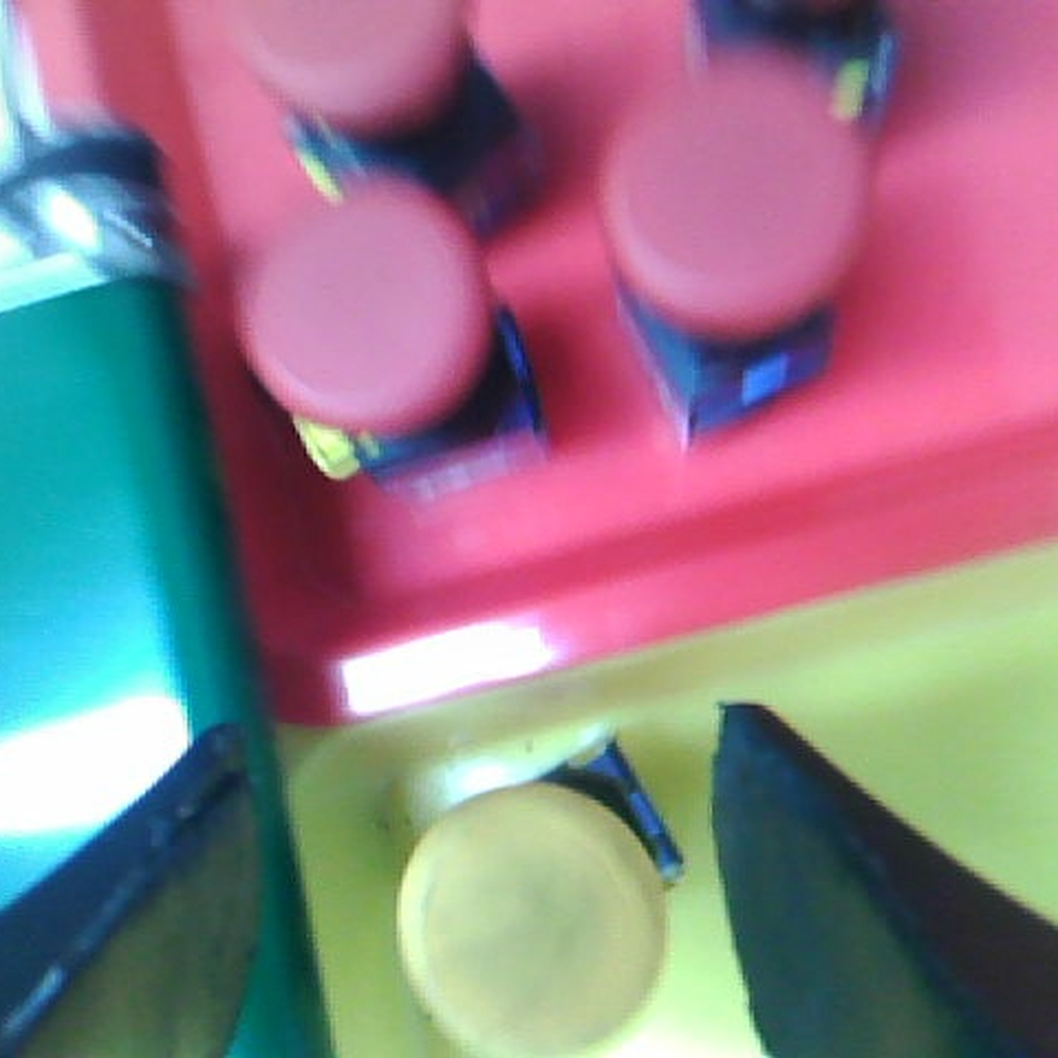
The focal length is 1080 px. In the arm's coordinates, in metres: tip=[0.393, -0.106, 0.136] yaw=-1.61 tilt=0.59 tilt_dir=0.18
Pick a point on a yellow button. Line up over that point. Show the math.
Yellow button: pixel (532, 904)
Spot straight below the gripper: (543, 785)
Gap right in the image ≈ -0.001 m
Gap up in the image ≈ -0.016 m
Image right, in the arm's axes = (cos(yaw), sin(yaw)) = (cos(-1.61), sin(-1.61)) = (-0.039, -0.999)
Image up, in the arm's axes = (-sin(yaw), cos(yaw)) = (0.999, -0.039)
Move = gap right × image right + gap up × image up = -0.001 × (-0.039, -0.999) + (-0.016) × (0.999, -0.039) = (-0.016, 0.002) m
Goal = tip + move = (0.393, -0.106) + (-0.016, 0.002) = (0.377, -0.104) m
Distance to move = √((-0.016)² + 0.002²) = 0.016 m
Lined up already (within 0.02 m)? 0.016 < 0.02, so yes
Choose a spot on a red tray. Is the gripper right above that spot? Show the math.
Red tray: pixel (997, 406)
Spot straight below the gripper: (543, 785)
Gap right in the image ≈ 0.090 m
Gap up in the image ≈ 0.073 m
Image right, in the arm's axes = (cos(yaw), sin(yaw)) = (cos(-1.61), sin(-1.61)) = (-0.039, -0.999)
Image up, in the arm's axes = (-sin(yaw), cos(yaw)) = (0.999, -0.039)
Move = gap right × image right + gap up × image up = 0.090 × (-0.039, -0.999) + 0.073 × (0.999, -0.039) = (0.069, -0.093) m
Goal = tip + move = (0.393, -0.106) + (0.069, -0.093) = (0.462, -0.199) m
Distance to move = √(0.069² + (-0.093)²) = 0.116 m
Lined up (within 0.02 m)? 0.116 ≥ 0.02, so no
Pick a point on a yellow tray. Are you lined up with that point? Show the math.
Yellow tray: pixel (1001, 695)
Spot straight below the gripper: (543, 785)
Gap right in the image ≈ 0.087 m
Gap up in the image ≈ 0.013 m
Image right, in the arm's axes = (cos(yaw), sin(yaw)) = (cos(-1.61), sin(-1.61)) = (-0.039, -0.999)
Image up, in the arm's axes = (-sin(yaw), cos(yaw)) = (0.999, -0.039)
Move = gap right × image right + gap up × image up = 0.087 × (-0.039, -0.999) + 0.013 × (0.999, -0.039) = (0.010, -0.087) m
Goal = tip + move = (0.393, -0.106) + (0.010, -0.087) = (0.403, -0.193) m
Distance to move = √(0.010² + (-0.087)²) = 0.088 m
Lined up (within 0.02 m)? 0.088 ≥ 0.02, so no
